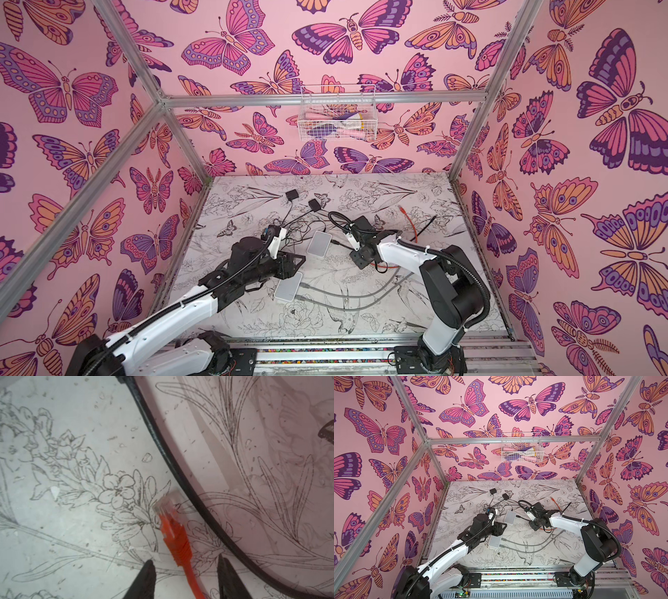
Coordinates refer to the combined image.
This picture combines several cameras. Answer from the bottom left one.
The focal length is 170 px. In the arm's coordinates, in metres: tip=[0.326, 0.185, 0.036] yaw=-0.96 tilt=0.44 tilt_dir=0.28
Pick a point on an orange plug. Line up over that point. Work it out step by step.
Orange plug: pixel (171, 524)
Spot straight below the gripper: (180, 554)
Offset right in the image: about -0.006 m
Offset up in the image: about 0.019 m
Image right, in the arm's axes = (cos(yaw), sin(yaw)) = (cos(-0.96), sin(-0.96)) = (0.574, -0.819)
Image up, in the arm's axes = (-sin(yaw), cos(yaw)) = (0.819, 0.574)
Move = offset right * image right + offset up * image up = -0.006 * (0.574, -0.819) + 0.019 * (0.819, 0.574) = (0.012, 0.016) m
New position = tip + move = (0.326, 0.185) + (0.012, 0.016) = (0.338, 0.201) m
Distance to move = sqrt(0.012^2 + 0.016^2) = 0.02000 m
Lined up before the move (within 0.02 m)? 0.02000 >= 0.02, so no
